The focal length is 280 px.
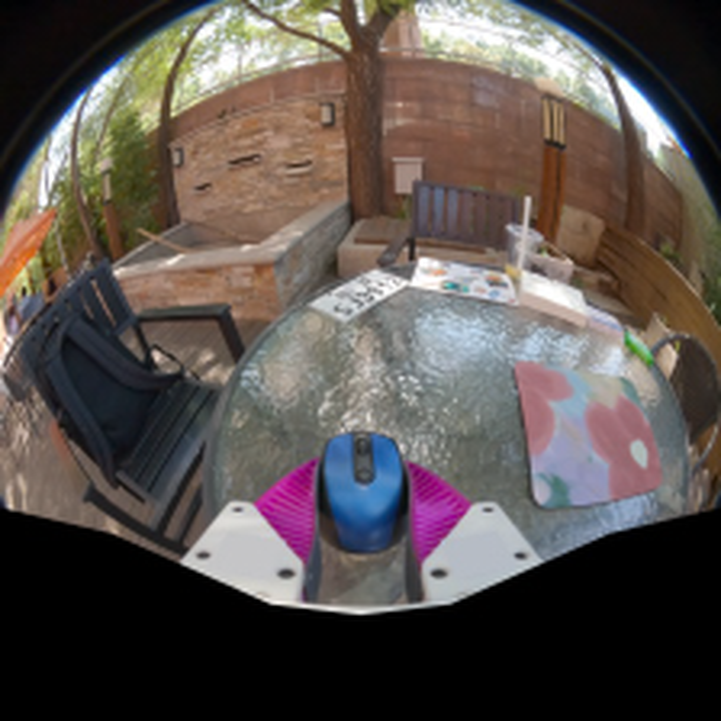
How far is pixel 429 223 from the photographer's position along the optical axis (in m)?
1.08

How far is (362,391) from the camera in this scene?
0.32m

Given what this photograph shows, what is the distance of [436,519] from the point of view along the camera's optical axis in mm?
91

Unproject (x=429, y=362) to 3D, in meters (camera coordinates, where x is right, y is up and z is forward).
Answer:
(0.087, -0.003, 0.349)

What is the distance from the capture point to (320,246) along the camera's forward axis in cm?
212.1

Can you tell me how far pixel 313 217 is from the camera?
216.4 cm

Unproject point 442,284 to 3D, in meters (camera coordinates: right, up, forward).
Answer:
(0.154, 0.141, 0.505)

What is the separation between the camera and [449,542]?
7.6 centimetres

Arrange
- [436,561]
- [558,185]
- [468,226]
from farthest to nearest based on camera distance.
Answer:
1. [558,185]
2. [468,226]
3. [436,561]

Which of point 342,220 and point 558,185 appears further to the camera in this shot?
point 342,220

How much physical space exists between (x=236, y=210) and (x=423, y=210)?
3017 mm

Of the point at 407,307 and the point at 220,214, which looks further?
the point at 220,214

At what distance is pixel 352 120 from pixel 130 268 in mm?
2610

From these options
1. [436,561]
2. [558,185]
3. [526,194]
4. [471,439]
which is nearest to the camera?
[436,561]

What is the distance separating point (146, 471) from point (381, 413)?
2.120 ft

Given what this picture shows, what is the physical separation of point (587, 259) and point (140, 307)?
5074 mm

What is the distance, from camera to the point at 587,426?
0.824ft

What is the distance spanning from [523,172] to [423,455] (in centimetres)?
356.1

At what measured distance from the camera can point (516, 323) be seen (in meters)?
0.41

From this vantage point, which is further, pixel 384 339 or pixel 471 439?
pixel 384 339

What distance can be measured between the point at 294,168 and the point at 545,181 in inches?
102.35

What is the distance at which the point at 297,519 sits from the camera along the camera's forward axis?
9.0 centimetres

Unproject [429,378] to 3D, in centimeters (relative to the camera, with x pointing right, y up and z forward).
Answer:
(8.2, -2.2, 32.9)
